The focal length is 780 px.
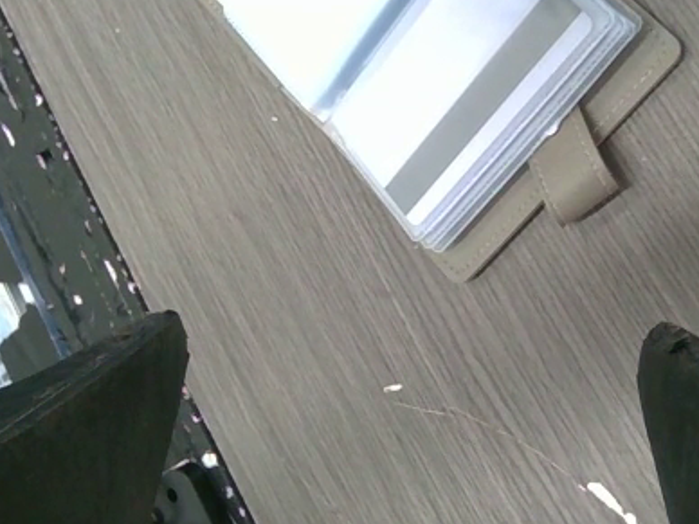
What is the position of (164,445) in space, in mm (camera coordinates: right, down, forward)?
(-33, 33, 146)

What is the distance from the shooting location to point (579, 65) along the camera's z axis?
0.219 metres

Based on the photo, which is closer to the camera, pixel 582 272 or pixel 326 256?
pixel 582 272

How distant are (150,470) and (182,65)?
0.728ft

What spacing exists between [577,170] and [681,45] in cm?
4.6

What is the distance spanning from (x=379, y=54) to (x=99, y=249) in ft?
0.580

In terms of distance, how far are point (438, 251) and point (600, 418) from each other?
0.075m

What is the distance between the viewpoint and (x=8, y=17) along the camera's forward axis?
1.256ft

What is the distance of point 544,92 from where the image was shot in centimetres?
22.5

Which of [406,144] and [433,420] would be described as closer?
[406,144]

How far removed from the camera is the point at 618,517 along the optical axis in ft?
0.808

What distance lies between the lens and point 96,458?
0.117 metres

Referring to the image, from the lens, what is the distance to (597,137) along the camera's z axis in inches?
9.08

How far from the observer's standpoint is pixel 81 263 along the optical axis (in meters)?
0.376

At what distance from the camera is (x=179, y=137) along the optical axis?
1.086 ft

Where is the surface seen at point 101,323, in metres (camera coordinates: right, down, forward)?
(-0.113, 0.028, 0.374)

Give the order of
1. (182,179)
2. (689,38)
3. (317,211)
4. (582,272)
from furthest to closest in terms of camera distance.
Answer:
(182,179) > (317,211) > (582,272) > (689,38)

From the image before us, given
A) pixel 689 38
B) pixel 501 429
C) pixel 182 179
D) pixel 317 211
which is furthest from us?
pixel 182 179

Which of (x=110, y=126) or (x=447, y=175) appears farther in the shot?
(x=110, y=126)

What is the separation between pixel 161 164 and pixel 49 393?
9.47 inches

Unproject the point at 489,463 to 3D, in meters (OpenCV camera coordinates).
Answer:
(0.049, 0.070, 0.271)

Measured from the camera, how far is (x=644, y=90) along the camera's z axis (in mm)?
221
